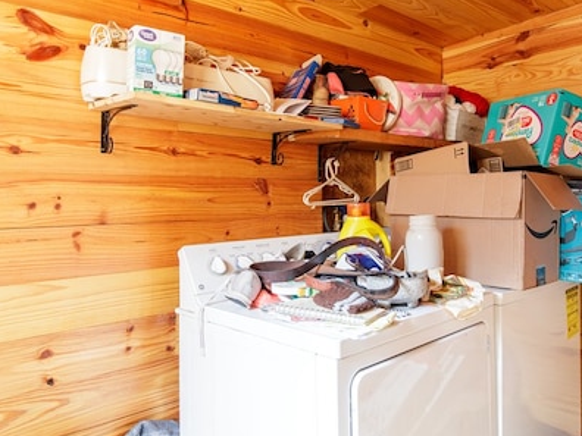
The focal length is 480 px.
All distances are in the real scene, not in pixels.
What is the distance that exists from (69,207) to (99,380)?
49 cm

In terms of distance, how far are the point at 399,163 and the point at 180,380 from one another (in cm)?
102

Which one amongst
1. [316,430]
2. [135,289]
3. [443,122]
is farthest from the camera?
[443,122]

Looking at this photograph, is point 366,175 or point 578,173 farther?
point 366,175

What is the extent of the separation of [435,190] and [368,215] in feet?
0.77

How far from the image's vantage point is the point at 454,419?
1.14 meters

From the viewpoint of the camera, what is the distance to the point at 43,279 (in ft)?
4.31

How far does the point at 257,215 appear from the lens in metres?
1.70

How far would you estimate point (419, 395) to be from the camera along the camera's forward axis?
1.06m

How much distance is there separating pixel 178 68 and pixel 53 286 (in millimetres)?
664

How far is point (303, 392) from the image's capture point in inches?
39.1

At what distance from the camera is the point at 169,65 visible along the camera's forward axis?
1260 millimetres

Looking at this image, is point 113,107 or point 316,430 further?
point 113,107

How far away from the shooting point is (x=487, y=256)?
4.61ft

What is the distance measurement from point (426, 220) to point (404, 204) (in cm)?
22

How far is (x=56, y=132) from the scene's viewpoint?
1.32m

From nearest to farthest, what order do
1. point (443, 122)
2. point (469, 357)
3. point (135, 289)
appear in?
point (469, 357) < point (135, 289) < point (443, 122)

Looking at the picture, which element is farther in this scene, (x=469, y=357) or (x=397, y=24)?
(x=397, y=24)

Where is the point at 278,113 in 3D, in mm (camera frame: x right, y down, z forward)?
(-35, -315, 1435)

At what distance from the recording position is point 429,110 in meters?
1.86

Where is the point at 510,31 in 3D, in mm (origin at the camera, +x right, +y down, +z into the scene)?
(990, -840, 2055)

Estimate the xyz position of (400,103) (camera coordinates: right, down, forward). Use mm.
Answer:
(416, -435, 1774)

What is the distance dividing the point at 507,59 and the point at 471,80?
0.19 metres
